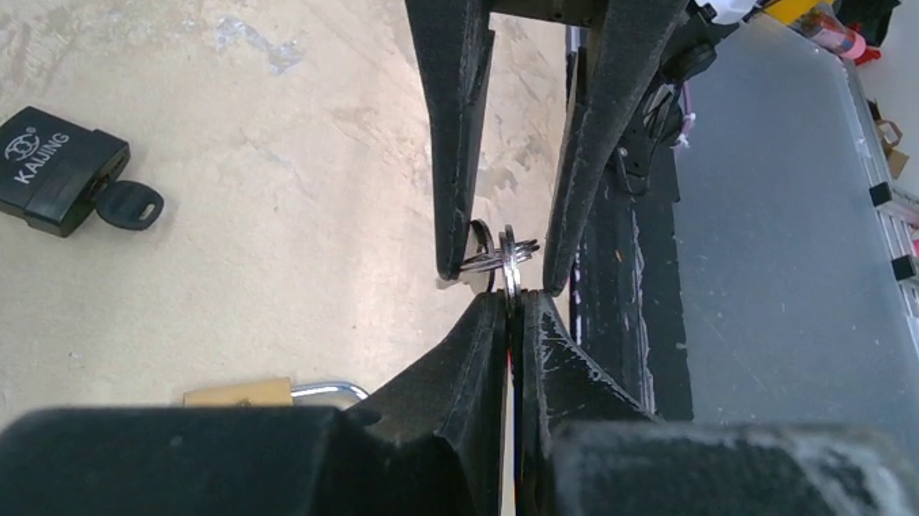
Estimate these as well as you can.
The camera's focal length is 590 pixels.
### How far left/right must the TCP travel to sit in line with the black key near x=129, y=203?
214 mm to the left

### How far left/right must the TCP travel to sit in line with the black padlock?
241 mm to the left

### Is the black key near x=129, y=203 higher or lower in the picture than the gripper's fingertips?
higher

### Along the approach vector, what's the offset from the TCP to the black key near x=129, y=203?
~126 mm

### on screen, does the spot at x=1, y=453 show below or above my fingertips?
below

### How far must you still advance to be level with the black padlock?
~126 mm

